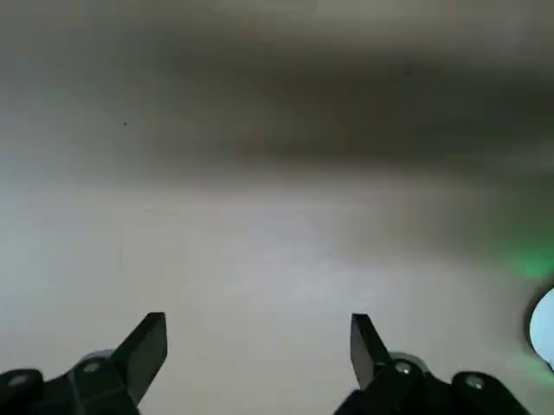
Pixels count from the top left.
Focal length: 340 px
In camera coordinates, pixel (344, 329) has a depth of 513 mm.
From the lens, pixel (27, 224) is about 433 mm away.
The direct distance between pixel (27, 224) and pixel (312, 316) works out to 410 mm.
